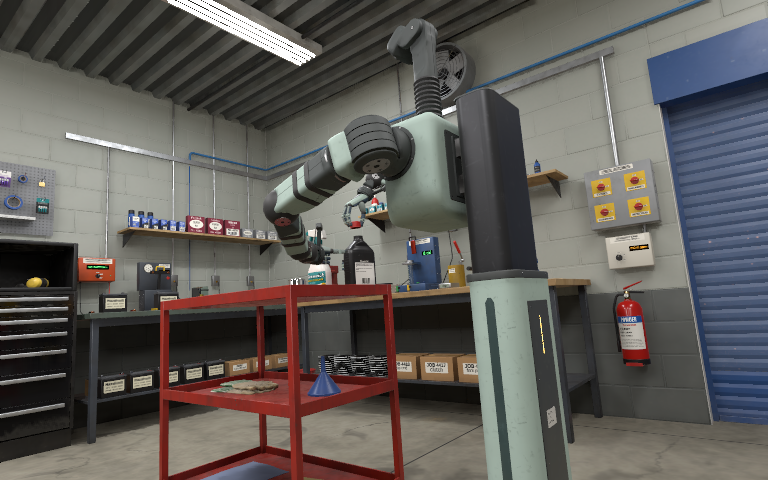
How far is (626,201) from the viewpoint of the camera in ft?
9.55

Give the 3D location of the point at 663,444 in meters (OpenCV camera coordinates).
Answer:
(1.457, 1.066, 2.358)

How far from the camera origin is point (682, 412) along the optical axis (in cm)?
272.4

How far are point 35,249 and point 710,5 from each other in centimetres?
484.0

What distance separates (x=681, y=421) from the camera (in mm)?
2724

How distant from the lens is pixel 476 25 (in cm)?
381.8

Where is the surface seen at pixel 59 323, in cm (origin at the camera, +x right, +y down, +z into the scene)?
(-226.6, 58.3, 316.0)

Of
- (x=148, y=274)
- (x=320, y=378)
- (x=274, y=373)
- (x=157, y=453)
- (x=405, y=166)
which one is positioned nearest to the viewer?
(x=405, y=166)

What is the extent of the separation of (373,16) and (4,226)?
10.750ft

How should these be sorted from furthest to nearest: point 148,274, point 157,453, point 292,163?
point 292,163
point 148,274
point 157,453

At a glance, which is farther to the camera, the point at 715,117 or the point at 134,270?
the point at 134,270

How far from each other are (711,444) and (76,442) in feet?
13.06

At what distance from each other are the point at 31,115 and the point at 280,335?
307.4 cm

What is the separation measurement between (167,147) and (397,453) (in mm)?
4152

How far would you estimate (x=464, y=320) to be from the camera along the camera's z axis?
3.69 metres

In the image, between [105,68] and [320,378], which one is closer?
[320,378]

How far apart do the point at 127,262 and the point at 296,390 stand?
359.5 cm

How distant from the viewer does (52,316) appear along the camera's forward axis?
3.13 m

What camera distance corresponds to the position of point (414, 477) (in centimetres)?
213.3

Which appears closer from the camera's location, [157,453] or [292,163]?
[157,453]

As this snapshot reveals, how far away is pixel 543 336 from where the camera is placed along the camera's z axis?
91.3 cm

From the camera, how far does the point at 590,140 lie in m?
3.18

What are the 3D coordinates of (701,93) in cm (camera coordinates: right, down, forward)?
(197.1, -91.0, 280.9)
